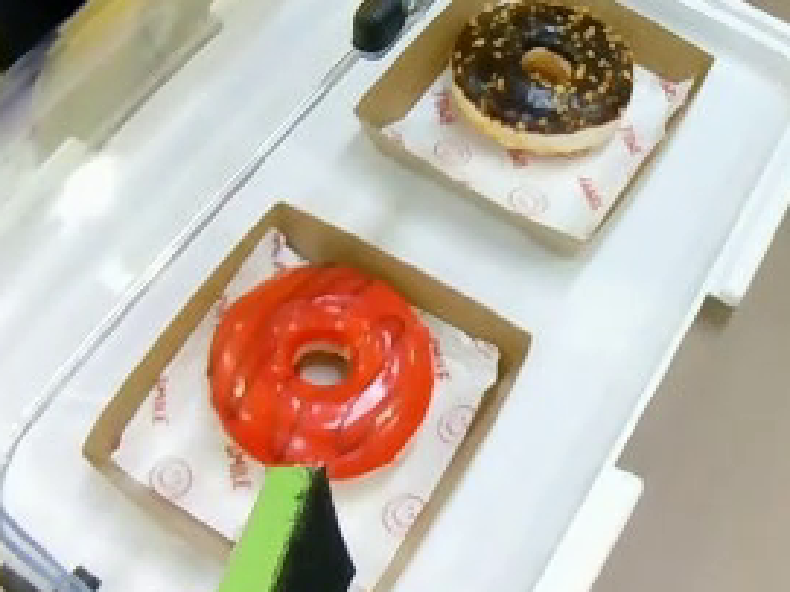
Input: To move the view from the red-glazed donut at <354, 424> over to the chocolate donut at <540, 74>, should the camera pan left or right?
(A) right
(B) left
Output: A
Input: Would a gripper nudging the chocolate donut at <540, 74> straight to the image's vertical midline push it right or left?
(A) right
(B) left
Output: B
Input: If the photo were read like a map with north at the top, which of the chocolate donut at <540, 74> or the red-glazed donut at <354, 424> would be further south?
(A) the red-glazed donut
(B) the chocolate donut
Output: A
